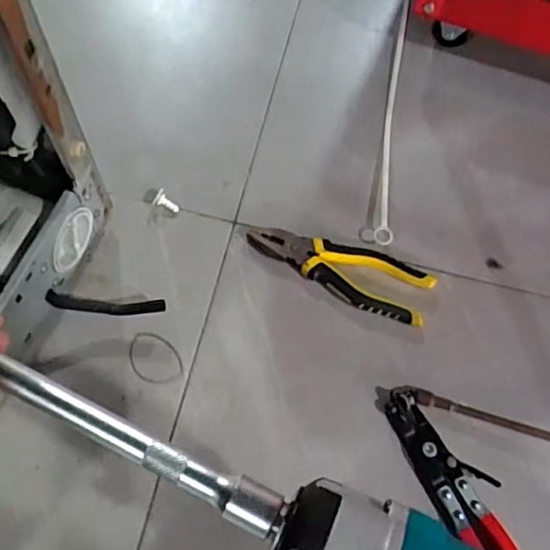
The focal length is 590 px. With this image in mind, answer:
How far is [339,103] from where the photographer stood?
639 millimetres

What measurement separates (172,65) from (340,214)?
26.1 cm

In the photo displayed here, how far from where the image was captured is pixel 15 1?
33.9 cm

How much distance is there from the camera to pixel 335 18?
26.57 inches

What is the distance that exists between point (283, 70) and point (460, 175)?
0.747 ft

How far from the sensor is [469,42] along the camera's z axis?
65.3 centimetres

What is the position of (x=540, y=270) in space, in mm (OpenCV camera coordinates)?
(274, -4, 607)

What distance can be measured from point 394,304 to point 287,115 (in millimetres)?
237

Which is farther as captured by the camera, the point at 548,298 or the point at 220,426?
the point at 548,298

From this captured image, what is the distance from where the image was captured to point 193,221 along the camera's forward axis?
1.974 feet

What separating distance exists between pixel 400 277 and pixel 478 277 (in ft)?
0.27

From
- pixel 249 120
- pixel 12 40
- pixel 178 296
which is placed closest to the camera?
pixel 12 40

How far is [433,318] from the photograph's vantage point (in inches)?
22.52

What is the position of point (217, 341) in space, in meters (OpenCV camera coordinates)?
(-0.054, 0.063, 0.559)

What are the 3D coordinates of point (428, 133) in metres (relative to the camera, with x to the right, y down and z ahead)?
(0.168, -0.156, 0.644)

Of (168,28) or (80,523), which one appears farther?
(168,28)

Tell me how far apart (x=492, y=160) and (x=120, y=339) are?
43.1 cm

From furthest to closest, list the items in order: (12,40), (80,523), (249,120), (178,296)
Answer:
(249,120) > (178,296) > (80,523) > (12,40)

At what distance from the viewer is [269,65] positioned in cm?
66.2

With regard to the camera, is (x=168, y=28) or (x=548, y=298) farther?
(x=168, y=28)

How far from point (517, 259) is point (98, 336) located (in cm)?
43.0

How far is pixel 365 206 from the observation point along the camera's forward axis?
23.99 inches

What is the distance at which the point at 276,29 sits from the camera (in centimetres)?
67.4
